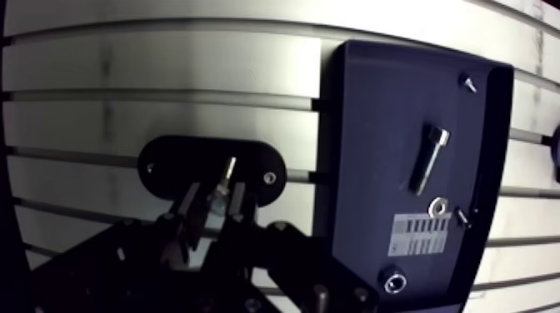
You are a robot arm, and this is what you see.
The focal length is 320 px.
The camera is 21.0 centimeters above the table.
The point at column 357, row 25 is 0.0 centimeters above the table.
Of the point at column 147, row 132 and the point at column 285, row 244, the point at column 285, row 244 is higher.
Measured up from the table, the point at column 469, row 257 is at 1.8 centimeters.
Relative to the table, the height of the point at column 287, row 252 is 10.4 centimeters.
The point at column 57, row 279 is 13.3 centimeters above the table.
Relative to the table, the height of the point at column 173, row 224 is 9.3 centimeters.
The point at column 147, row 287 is 13.6 centimeters above the table.
